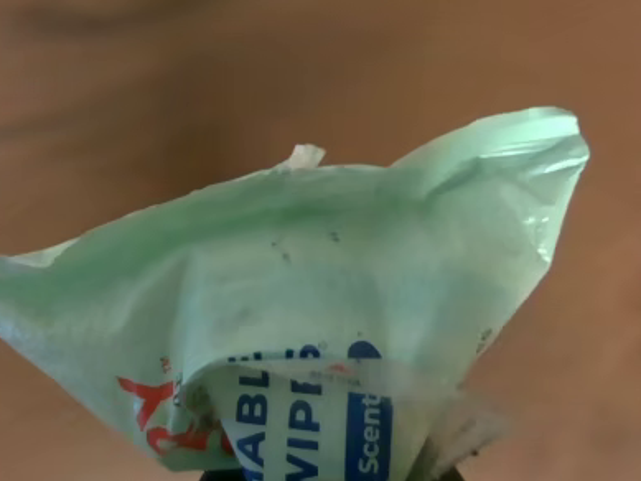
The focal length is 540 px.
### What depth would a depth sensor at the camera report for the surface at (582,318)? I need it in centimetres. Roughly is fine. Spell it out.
twenty-four centimetres

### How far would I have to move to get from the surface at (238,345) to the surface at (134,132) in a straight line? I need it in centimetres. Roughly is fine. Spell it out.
seventeen centimetres

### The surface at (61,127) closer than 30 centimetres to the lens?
yes

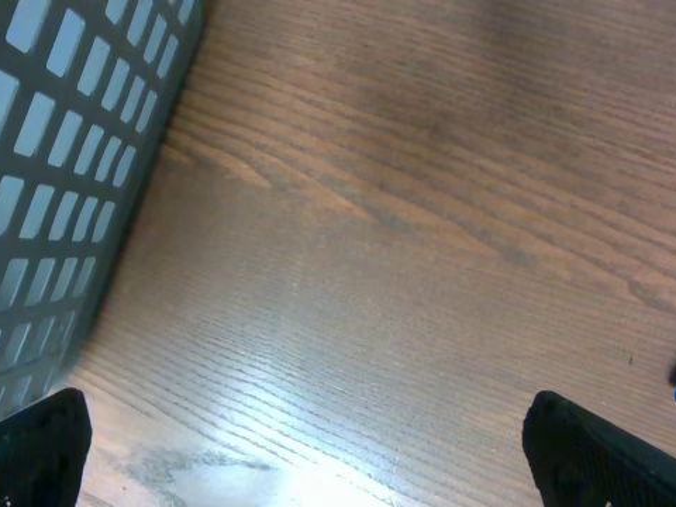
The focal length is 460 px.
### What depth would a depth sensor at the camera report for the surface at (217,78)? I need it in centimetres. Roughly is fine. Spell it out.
thirty-three centimetres

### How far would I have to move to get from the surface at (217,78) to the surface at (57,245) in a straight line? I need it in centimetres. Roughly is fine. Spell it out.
sixteen centimetres

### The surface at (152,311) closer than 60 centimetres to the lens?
yes

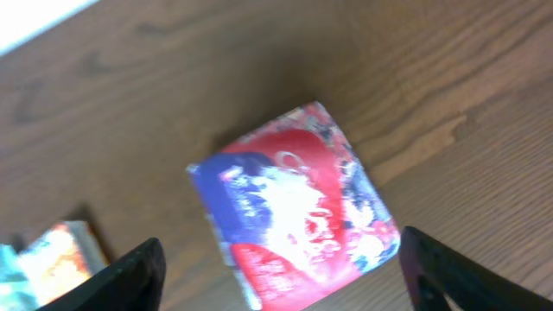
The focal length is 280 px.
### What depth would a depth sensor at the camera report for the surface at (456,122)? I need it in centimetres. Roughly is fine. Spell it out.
twenty-five centimetres

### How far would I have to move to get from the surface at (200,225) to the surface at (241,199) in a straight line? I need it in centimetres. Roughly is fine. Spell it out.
nine centimetres

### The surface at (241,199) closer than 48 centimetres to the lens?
yes

